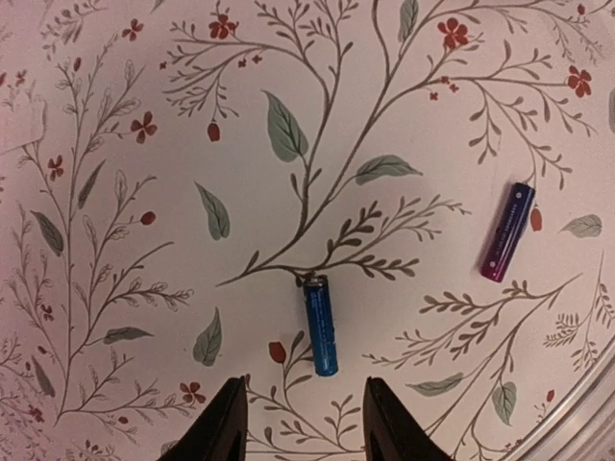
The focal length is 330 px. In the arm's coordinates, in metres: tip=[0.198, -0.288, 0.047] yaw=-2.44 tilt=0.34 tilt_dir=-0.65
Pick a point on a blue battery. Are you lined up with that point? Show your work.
Blue battery: at (317, 285)
Going straight down, the gripper lands at: (313, 344)
Error right in the picture ≈ 0.002 m
Error up in the picture ≈ 0.026 m
Picture right, in the arm's axes = (cos(yaw), sin(yaw)) = (cos(-2.44), sin(-2.44)) = (-0.764, -0.645)
Picture up, in the arm's axes = (-sin(yaw), cos(yaw)) = (0.645, -0.764)
Move = error right · picture right + error up · picture up = 0.002 · (-0.764, -0.645) + 0.026 · (0.645, -0.764) = (0.015, -0.021) m
Target = tip + move = (0.198, -0.288) + (0.015, -0.021) = (0.213, -0.309) m
Length of the move = √(0.015² + (-0.021)²) = 0.026 m
Lined up (within 0.02 m)? 0.026 ≥ 0.02, so no
